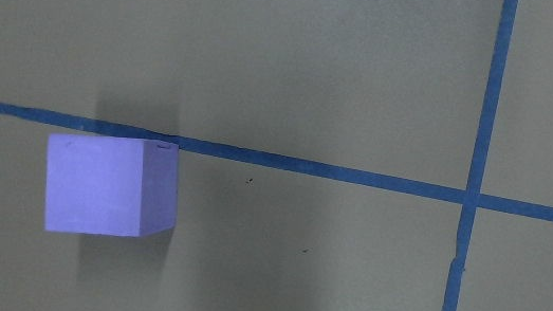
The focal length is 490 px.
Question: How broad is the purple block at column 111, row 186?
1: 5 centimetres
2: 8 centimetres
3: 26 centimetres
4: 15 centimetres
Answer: 2: 8 centimetres

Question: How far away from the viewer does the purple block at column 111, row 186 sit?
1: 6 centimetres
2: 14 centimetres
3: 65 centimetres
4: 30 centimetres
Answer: 4: 30 centimetres

